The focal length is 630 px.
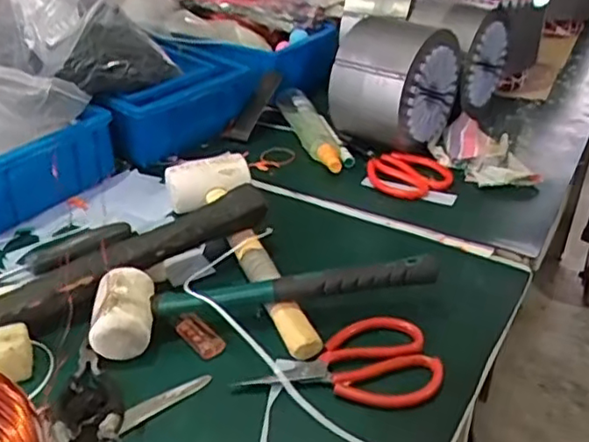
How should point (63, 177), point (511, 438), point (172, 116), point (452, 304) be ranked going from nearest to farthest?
1. point (452, 304)
2. point (63, 177)
3. point (172, 116)
4. point (511, 438)

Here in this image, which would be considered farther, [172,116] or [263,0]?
[263,0]

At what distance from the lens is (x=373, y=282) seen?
1.722 ft

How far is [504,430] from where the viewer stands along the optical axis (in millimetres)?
1265

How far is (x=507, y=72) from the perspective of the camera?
974 millimetres

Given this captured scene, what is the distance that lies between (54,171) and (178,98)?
0.591ft

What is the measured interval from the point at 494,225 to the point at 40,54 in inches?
20.19

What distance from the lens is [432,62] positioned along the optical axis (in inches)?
28.36

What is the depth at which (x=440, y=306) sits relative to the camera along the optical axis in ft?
1.88

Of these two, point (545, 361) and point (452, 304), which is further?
point (545, 361)

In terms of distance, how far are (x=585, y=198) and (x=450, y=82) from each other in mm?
1035

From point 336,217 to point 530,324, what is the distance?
1.00 metres

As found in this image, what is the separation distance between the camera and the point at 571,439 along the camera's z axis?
1261mm

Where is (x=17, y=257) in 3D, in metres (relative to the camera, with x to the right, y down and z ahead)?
(-0.277, 0.036, 0.625)

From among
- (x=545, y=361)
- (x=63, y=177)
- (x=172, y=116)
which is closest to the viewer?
(x=63, y=177)

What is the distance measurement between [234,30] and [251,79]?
11.9 centimetres

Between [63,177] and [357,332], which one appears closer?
[357,332]

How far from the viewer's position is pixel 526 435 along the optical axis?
126.7 centimetres

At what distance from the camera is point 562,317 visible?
1.59 meters

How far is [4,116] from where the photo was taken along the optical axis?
0.63m

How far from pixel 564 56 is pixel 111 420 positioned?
104.9 centimetres

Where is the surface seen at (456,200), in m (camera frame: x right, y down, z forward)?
(0.177, -0.023, 0.687)

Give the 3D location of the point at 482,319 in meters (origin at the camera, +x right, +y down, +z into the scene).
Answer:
(0.172, 0.090, 0.572)
